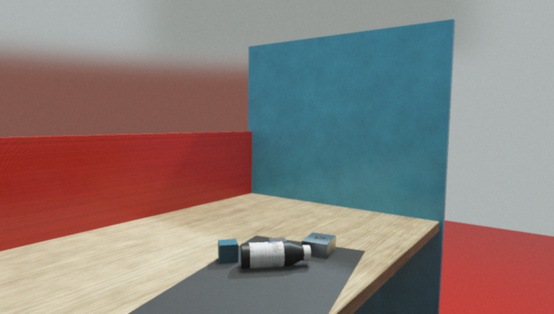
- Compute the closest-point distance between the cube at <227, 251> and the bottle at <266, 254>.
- 0.7 centimetres
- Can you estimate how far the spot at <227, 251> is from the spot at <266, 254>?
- 8.8 centimetres
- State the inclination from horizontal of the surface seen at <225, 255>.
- 90 deg
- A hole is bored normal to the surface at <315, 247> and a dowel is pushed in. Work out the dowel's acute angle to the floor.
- 0 deg
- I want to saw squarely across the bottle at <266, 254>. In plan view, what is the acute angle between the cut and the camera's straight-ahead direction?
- 9 deg
